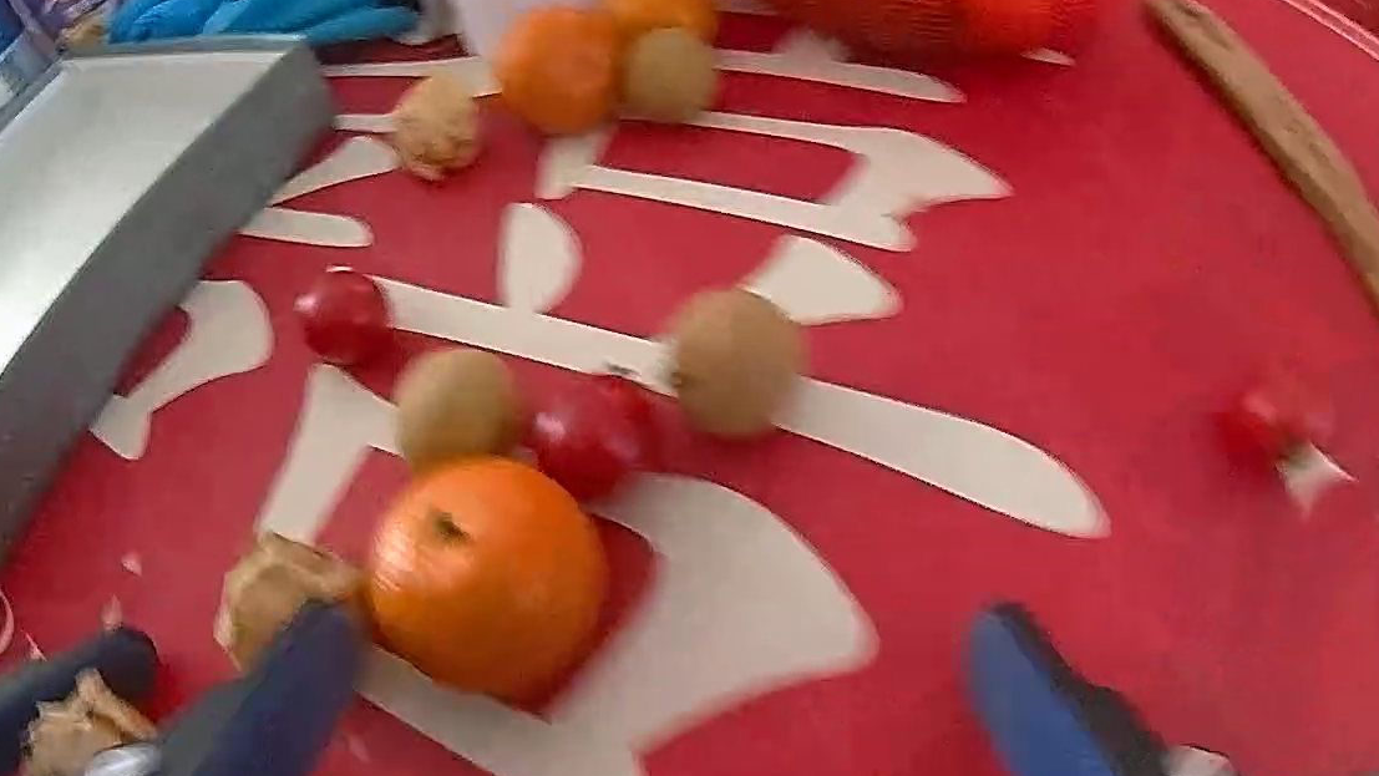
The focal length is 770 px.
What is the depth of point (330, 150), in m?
0.213
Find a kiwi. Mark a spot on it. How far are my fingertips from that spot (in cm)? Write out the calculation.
Where the fingertips would meet: at (666, 599), depth ≈ 12.9 cm
Kiwi: at (738, 353), depth ≈ 12.3 cm
Ahead = object depth - fingertip depth = 12.3 - 12.9 = -0.6 cm
Right of the fingertips ≈ 1.1 cm
Down from the fingertips ≈ -4.2 cm
Total distance = √(ahead² + right² + down²) = √((-0.6)² + 1.1² + (-4.2)²) = 4.4 cm
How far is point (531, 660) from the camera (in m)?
0.102
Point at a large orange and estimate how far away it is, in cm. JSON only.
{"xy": [481, 561], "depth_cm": 10.0}
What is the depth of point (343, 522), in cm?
13.6
